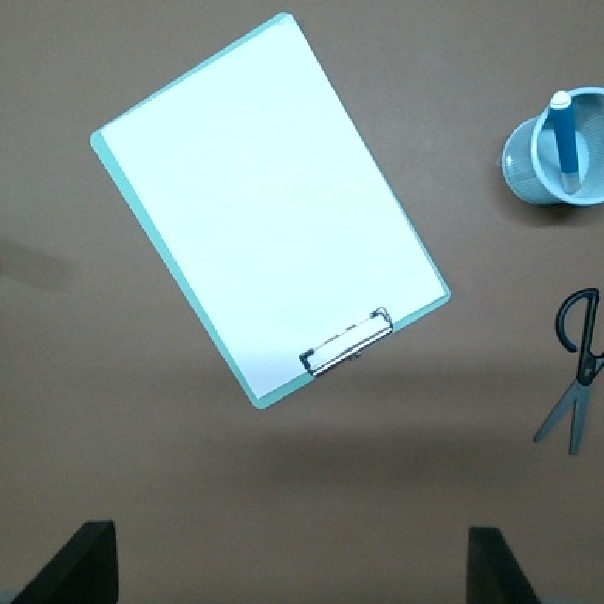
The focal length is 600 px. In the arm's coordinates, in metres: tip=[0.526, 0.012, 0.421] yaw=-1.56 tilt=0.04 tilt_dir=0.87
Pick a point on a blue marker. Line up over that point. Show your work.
Blue marker: at (561, 104)
Spot straight below the gripper: (334, 345)
Gap right in the picture ≈ 0.173 m
Gap up in the picture ≈ 0.193 m
Picture right, in the arm's axes = (cos(yaw), sin(yaw)) = (cos(-1.56), sin(-1.56)) = (0.011, -1.000)
Picture up, in the arm's axes = (-sin(yaw), cos(yaw)) = (1.000, 0.011)
Move = gap right × picture right + gap up × picture up = 0.173 × (0.011, -1.000) + 0.193 × (1.000, 0.011) = (0.195, -0.171) m
Target = tip + move = (0.526, 0.012) + (0.195, -0.171) = (0.721, -0.159) m
Distance to move = √(0.195² + (-0.171)²) = 0.259 m
Lined up already (within 0.02 m)? 0.259 ≥ 0.02, so no
